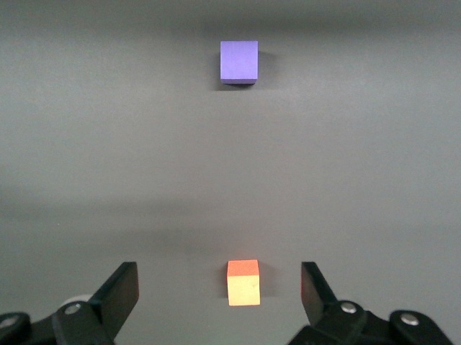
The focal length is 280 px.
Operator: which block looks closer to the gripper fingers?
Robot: the orange and yellow one is closer to the fingers.
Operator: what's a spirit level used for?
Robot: it's used to check whether a surface is perfectly horizontal or vertical.
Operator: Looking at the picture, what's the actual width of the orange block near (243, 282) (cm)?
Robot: 6.1 centimeters.
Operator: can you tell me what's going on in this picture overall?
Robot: two small blocks sit apart on a smooth grey surface, a purple one farther away and an orange and yellow one nearer. two black gripper fingers reach in from the bottom corners, and a bit of something white shows behind the left one.
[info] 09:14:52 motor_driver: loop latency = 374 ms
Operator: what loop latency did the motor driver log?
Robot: it logged a loop latency of 374 ms.
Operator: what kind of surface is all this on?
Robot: a plain grey surface
